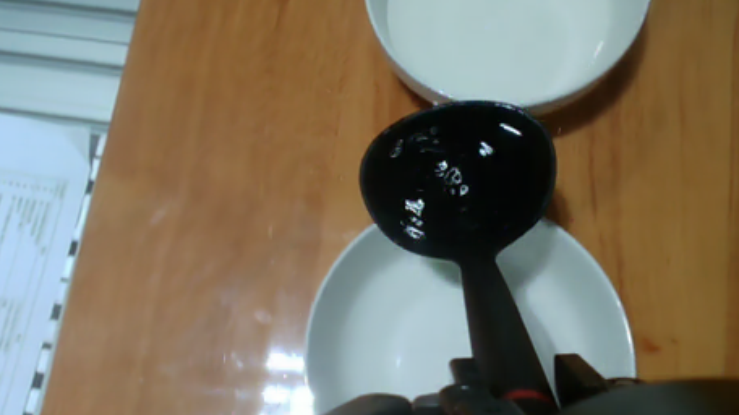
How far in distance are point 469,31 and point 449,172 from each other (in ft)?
0.746

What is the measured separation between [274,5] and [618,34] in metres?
0.251

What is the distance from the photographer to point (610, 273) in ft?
1.608

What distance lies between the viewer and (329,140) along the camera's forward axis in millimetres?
527

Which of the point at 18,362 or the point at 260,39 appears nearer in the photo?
the point at 18,362

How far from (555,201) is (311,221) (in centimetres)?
17.0

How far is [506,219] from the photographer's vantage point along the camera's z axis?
0.318 meters

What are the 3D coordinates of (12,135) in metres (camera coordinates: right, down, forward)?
(-0.260, -0.053, 0.545)

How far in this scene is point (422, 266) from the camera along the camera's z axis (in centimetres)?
48.1

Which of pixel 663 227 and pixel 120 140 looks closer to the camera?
pixel 663 227

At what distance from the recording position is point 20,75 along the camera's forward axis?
55.8cm

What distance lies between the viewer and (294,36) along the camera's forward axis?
0.549 meters

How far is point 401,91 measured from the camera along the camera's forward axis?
0.532m

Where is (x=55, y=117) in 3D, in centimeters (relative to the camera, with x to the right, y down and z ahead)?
(-23.0, -6.6, 54.7)

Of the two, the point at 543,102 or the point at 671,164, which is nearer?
the point at 543,102

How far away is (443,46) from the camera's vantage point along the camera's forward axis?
0.519m

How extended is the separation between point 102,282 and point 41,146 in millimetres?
114

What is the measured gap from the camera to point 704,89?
0.516 metres

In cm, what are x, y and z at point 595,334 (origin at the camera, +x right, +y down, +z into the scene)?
(13.4, 7.5, 43.0)

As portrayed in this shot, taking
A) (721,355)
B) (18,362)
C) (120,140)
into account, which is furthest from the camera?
(120,140)

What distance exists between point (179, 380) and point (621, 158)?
1.109ft

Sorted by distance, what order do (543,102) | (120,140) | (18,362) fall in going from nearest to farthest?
(543,102), (18,362), (120,140)

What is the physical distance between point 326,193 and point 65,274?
189 mm
